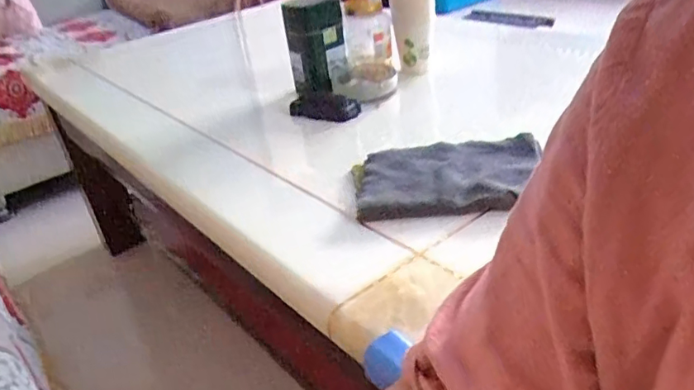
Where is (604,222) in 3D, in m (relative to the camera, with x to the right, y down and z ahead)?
(0.101, 0.011, 0.217)

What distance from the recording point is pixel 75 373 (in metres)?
1.50

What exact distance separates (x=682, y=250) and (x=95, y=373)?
5.349ft

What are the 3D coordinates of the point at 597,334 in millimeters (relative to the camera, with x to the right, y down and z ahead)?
(106, 59, 233)

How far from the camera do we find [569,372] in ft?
0.82

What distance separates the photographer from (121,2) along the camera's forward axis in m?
1.85

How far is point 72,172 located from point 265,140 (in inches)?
43.61

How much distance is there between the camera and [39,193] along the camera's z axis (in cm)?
170.1

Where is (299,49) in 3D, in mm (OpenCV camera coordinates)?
(-75, -229, 867)

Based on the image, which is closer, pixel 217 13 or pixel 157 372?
pixel 217 13

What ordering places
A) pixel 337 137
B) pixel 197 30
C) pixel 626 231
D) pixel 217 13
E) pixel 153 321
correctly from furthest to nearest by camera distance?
1. pixel 153 321
2. pixel 217 13
3. pixel 197 30
4. pixel 337 137
5. pixel 626 231

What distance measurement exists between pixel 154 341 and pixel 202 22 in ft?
2.95

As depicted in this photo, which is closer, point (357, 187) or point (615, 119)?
point (615, 119)

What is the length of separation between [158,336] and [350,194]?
3.767 ft

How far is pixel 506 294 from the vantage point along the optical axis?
0.28m

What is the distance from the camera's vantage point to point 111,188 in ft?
4.32

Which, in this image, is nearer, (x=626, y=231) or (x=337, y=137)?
(x=626, y=231)

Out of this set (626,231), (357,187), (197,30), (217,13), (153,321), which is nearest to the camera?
(626,231)

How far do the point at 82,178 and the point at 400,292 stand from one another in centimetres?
112.4

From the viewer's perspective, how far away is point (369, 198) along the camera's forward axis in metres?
0.60

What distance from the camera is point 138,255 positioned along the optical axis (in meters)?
1.47

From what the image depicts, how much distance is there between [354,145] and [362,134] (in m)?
0.02

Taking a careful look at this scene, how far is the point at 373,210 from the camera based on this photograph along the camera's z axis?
1.916 ft
